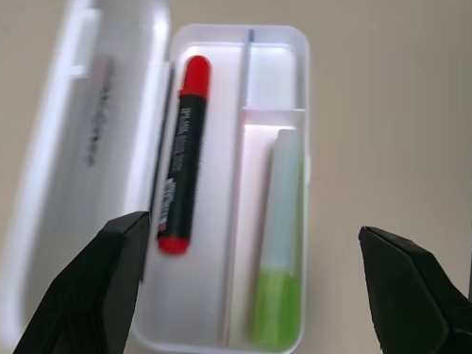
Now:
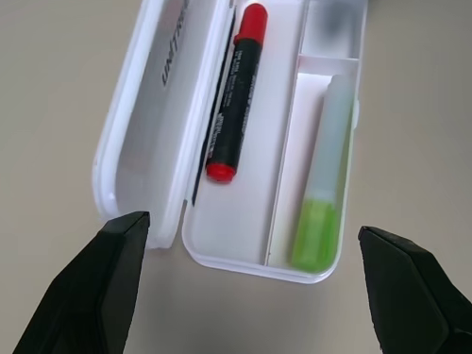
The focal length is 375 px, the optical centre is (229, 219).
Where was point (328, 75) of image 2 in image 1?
[276, 128]
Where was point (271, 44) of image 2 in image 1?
[214, 98]
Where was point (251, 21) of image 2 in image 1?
[195, 75]
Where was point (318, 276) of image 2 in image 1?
[282, 353]
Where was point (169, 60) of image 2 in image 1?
[95, 138]
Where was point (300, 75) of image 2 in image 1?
[247, 128]
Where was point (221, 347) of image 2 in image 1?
out of view
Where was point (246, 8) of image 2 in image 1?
[187, 61]
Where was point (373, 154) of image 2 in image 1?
[330, 209]
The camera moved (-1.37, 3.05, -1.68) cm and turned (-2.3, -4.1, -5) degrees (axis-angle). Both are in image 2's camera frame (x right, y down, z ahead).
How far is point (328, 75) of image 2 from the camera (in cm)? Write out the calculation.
In image 1: (276, 128)
Lens distortion: small
Without the rotation = (276, 128) rotated by (2.3, 4.1, 5) degrees = (313, 116)
Parallax in y = 116 - 75 = 41 px
Pixels from centre = 116 - 219 = -103 px
Depth = (focal length * move down - pixels from centre * move ahead) / parallax = (375 * 3.05 - (-103) * (-1.68)) / 41 = (1143.75 - 173.04) / 41 = 970.71 / 41 = 23.7 cm
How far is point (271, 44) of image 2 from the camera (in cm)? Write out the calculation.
In image 1: (214, 98)
Lens distortion: small
Without the rotation = (214, 98) rotated by (2.3, 4.1, 5) degrees = (252, 81)
Parallax in y = 81 - 44 = 37 px
Pixels from centre = 81 - 219 = -138 px
Depth = (focal length * move down - pixels from centre * move ahead) / parallax = (375 * 3.05 - (-138) * (-1.68)) / 37 = (1143.75 - 231.84) / 37 = 911.91 / 37 = 24.6 cm
